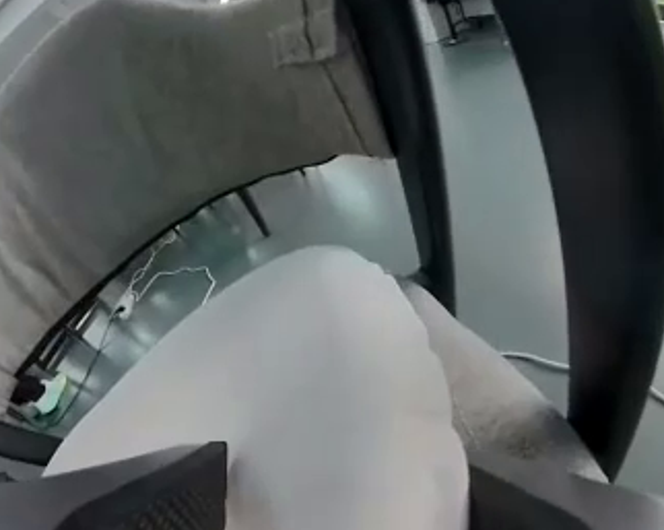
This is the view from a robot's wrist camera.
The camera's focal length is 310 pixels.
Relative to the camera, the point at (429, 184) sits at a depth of 17.7 centimetres.
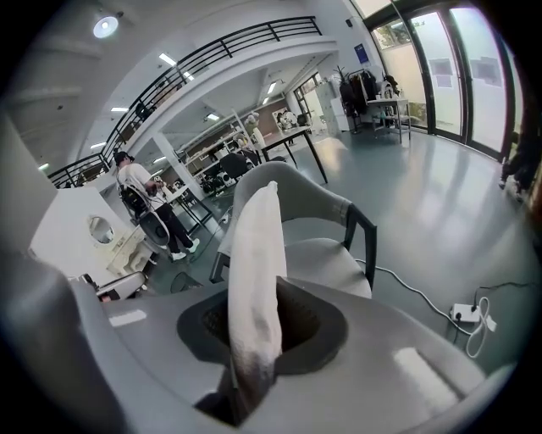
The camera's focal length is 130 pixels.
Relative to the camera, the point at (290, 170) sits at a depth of 46.3 centimetres.
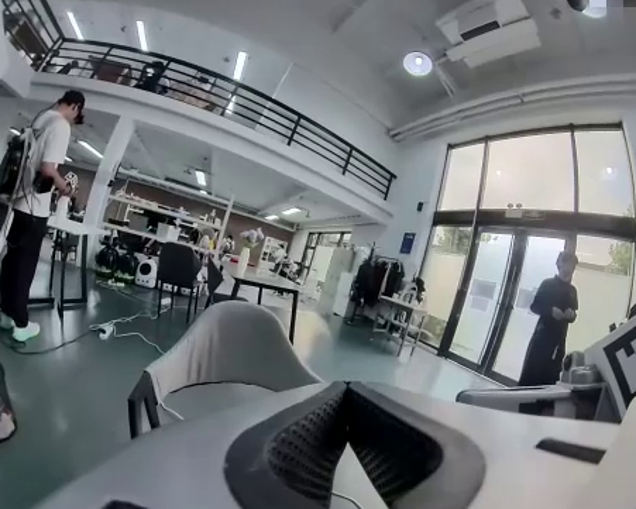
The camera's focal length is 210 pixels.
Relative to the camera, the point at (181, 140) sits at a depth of 362.4 centimetres.
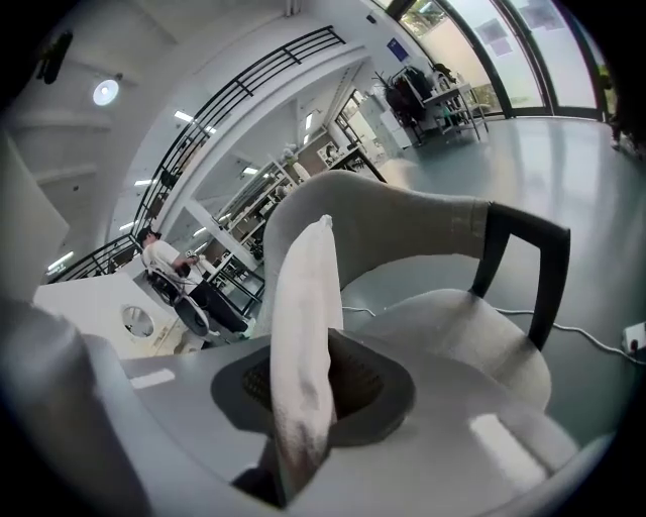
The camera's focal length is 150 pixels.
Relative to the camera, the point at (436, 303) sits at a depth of 27.3 centimetres.
